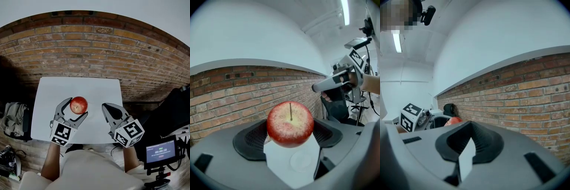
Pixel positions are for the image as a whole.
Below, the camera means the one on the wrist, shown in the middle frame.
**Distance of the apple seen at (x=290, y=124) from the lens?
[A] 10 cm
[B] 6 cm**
[B] 6 cm

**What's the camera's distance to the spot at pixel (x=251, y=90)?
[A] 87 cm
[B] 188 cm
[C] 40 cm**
[C] 40 cm

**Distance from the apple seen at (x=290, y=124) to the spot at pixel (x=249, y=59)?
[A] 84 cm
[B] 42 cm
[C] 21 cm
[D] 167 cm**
[B] 42 cm

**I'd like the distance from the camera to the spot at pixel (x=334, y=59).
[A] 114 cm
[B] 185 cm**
[B] 185 cm

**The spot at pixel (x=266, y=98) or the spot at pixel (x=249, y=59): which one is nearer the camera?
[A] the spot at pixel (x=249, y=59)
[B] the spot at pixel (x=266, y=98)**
[A] the spot at pixel (x=249, y=59)

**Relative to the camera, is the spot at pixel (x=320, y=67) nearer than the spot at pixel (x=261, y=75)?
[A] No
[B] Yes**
[A] No

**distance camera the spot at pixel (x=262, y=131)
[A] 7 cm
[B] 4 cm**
[A] 7 cm

